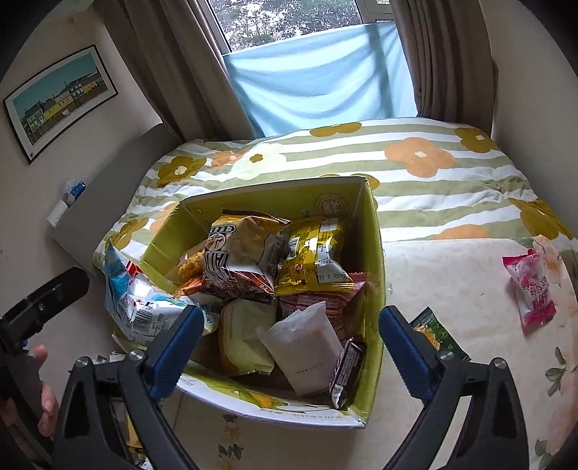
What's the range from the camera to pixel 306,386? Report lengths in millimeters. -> roughly 204 mm
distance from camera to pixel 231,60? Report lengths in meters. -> roughly 1.006 m
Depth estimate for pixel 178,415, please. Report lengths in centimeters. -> roughly 23.6 cm
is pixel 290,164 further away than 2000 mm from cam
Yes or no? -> no
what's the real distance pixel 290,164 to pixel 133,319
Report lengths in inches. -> roughly 34.4 in
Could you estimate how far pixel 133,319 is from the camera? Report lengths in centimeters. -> roughly 17.5 cm
